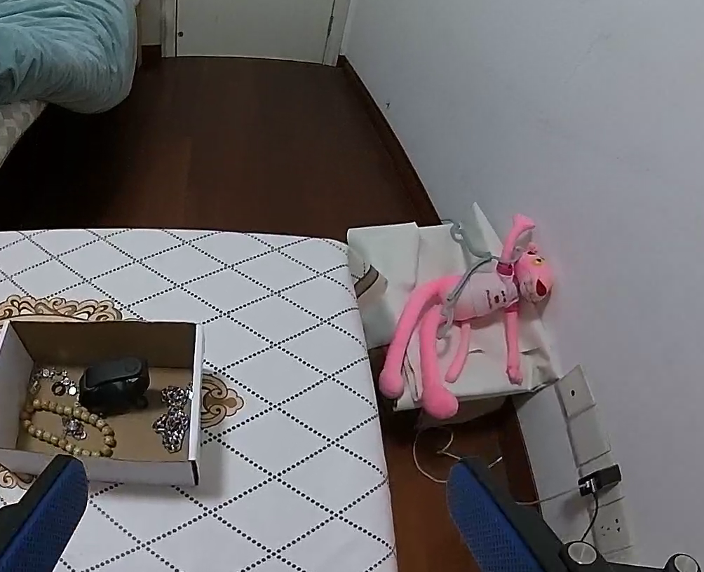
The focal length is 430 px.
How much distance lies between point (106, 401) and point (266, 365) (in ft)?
0.514

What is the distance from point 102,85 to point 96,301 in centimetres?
87.8

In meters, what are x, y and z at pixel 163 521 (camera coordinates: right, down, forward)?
(-0.146, 0.188, 0.285)

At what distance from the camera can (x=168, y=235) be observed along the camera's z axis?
1.597 feet

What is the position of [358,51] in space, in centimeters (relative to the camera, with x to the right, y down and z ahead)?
(8.5, -117.6, 195.2)

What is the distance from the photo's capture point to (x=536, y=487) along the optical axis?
0.788m

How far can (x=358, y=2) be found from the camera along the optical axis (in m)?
1.837

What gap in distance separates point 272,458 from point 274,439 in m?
0.019

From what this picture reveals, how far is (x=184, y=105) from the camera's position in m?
1.584

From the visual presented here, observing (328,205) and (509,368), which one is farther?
(328,205)

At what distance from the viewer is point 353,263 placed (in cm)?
56.0

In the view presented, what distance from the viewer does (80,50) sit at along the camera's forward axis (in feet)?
2.594

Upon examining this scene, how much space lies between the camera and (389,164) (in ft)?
5.246

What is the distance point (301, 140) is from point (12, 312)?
4.404ft

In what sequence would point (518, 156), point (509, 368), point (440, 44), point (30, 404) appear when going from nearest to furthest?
1. point (30, 404)
2. point (509, 368)
3. point (518, 156)
4. point (440, 44)

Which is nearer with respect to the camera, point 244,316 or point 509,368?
point 244,316

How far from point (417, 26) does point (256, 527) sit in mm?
1539

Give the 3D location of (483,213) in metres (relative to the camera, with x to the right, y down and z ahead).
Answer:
(0.307, -0.170, 0.961)

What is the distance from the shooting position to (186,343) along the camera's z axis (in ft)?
1.148

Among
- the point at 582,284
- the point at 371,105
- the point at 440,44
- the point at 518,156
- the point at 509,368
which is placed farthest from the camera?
the point at 371,105

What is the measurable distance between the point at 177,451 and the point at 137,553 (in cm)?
9.6

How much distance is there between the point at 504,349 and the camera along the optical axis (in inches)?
33.03
